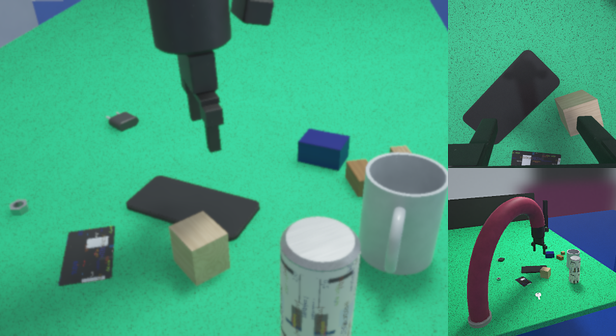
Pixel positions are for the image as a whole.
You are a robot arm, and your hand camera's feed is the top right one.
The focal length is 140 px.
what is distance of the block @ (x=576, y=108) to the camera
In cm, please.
Estimated at 18.8 cm.
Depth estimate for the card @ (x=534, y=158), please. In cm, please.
Depth: 25.3 cm.
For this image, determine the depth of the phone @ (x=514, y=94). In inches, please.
Roughly 8.5 in from the viewpoint.
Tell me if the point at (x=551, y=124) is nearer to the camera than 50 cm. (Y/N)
Y
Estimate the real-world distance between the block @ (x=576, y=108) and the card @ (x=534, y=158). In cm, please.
The distance is about 13.1 cm.
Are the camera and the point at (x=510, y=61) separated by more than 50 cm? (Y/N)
N
